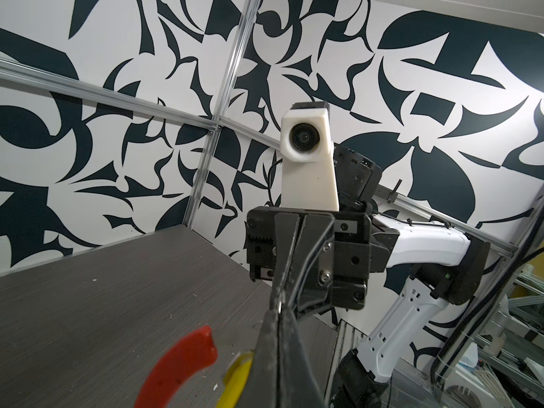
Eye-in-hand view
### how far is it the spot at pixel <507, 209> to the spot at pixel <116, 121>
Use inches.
42.3in

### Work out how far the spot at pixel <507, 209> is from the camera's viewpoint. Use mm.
593mm

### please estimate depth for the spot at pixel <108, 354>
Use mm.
459mm

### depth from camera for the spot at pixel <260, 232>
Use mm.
188mm

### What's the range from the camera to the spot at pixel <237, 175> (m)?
0.926m

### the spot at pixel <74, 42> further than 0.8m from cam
no

